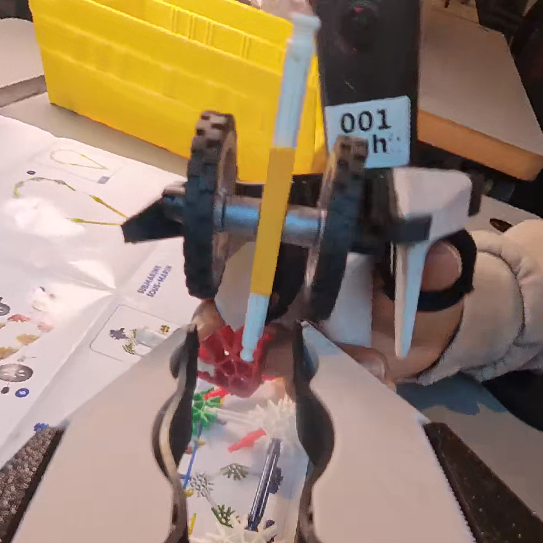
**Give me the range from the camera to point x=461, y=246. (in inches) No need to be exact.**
7in

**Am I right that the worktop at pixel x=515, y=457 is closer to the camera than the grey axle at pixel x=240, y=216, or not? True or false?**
False

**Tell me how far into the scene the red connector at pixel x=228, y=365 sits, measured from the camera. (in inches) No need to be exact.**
7in

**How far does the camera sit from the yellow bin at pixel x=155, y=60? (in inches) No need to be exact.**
18in

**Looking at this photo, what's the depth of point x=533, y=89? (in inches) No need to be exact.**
48in

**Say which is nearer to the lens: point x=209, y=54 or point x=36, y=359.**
Point x=36, y=359

